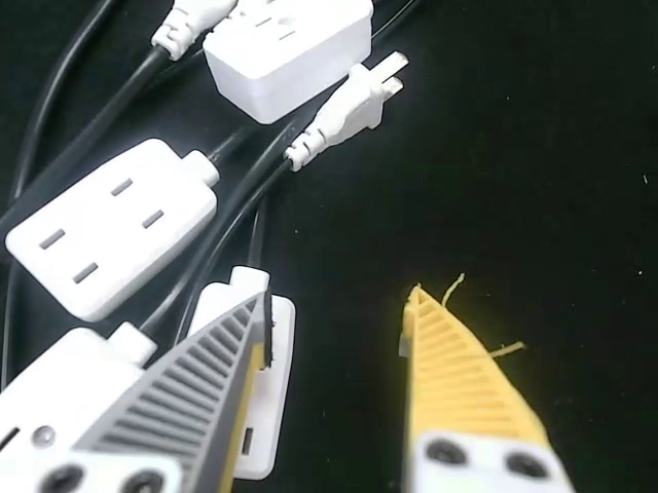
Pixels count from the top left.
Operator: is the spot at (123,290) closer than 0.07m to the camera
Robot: No.
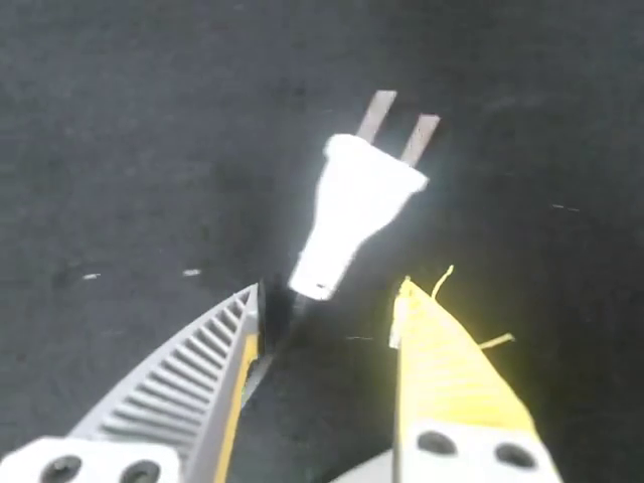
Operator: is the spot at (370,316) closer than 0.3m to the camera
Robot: Yes.
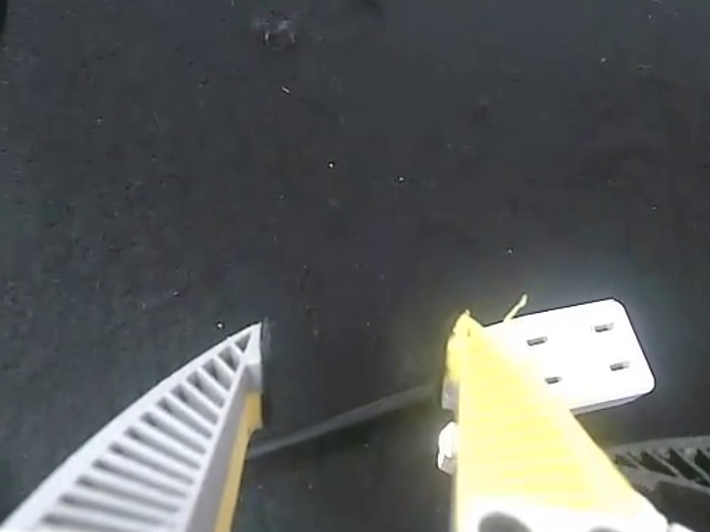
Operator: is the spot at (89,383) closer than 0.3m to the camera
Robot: Yes.
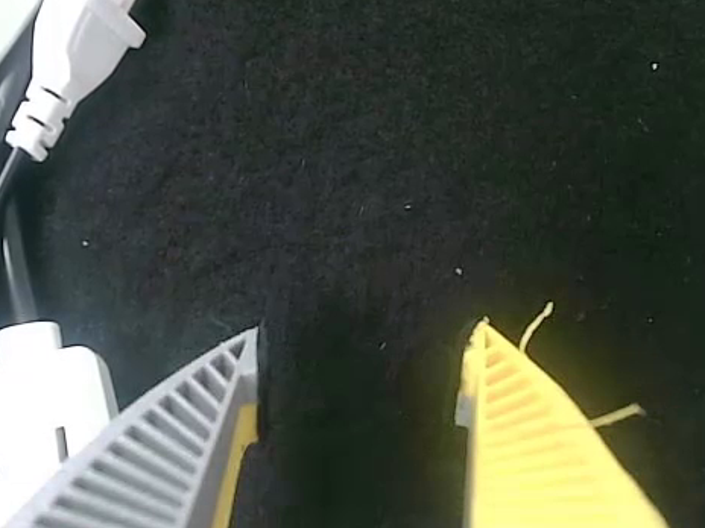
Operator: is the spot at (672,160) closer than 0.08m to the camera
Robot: No.
